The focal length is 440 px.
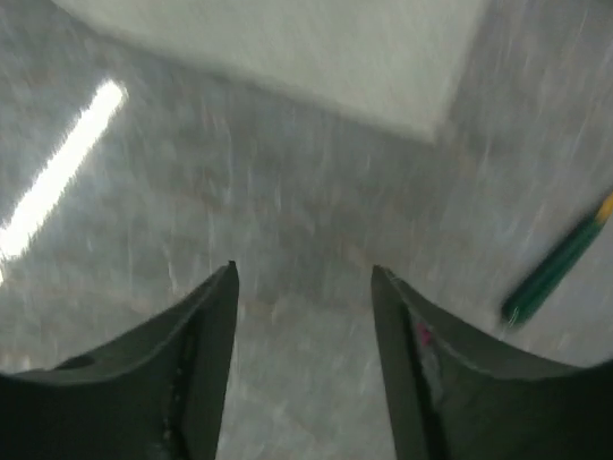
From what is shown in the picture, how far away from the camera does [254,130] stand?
22.1 centimetres

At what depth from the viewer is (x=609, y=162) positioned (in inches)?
10.28

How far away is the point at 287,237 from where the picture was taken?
0.760 ft

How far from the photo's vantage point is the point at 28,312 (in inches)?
8.42

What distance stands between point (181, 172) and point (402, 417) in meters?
0.159

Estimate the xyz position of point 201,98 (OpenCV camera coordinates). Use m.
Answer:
(-0.052, -0.065, 0.215)

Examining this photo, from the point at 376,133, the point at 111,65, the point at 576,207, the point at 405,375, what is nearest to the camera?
the point at 405,375

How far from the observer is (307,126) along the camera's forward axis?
0.226m

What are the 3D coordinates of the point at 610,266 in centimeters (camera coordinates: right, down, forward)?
(18.8, 2.3, 27.1)

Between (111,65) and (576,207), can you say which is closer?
(111,65)

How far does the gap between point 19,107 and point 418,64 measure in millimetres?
197

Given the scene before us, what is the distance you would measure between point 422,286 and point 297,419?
10.1 centimetres

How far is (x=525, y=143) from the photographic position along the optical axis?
24.9 centimetres

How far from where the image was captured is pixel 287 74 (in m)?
0.220

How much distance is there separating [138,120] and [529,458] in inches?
8.17

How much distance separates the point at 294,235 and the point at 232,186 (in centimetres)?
4.0

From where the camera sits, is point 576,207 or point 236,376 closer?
point 236,376

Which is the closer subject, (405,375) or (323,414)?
(405,375)

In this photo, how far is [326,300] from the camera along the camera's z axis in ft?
0.788

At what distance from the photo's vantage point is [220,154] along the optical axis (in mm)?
220

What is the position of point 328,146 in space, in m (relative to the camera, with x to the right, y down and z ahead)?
(0.011, -0.043, 0.229)

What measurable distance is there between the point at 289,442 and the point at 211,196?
0.142 metres

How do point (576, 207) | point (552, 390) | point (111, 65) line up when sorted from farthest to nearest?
point (576, 207) → point (111, 65) → point (552, 390)
